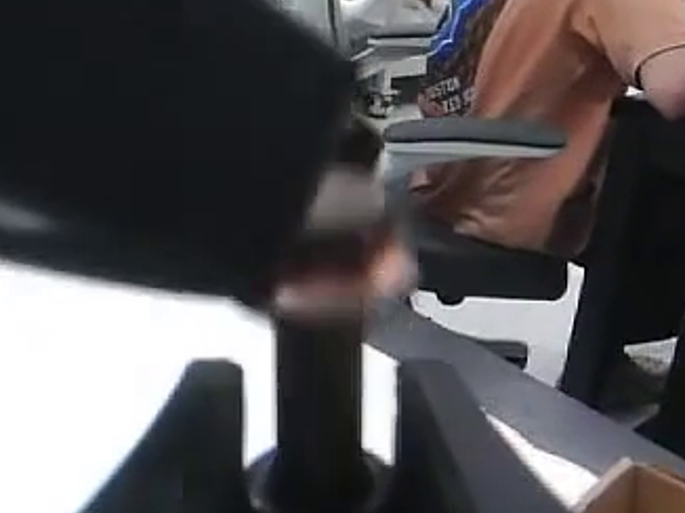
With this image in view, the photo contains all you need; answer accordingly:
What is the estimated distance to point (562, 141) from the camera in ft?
4.752

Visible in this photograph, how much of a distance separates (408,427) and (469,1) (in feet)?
5.290

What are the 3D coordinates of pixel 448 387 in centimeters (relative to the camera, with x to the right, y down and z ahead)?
(1.1, 1.3, 10.9)

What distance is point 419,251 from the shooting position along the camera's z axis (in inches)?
65.00

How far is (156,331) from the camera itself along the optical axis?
66.9 centimetres

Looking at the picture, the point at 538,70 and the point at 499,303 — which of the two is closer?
the point at 538,70

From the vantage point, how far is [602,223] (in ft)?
4.879

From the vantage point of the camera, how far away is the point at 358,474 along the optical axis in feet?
0.371

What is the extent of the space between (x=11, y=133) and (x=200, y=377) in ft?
0.128

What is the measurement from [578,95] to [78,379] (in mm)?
1095

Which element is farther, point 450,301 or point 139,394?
point 450,301

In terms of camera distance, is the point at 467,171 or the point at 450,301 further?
the point at 450,301

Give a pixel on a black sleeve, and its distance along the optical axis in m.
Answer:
(318, 474), 0.111 m

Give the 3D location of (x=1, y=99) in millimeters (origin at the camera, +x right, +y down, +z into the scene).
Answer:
(-27, -12, 80)

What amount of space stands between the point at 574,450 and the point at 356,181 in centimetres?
54.8

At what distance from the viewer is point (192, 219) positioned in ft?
0.269

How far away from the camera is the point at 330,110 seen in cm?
8.2

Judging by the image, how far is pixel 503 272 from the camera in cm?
167.3
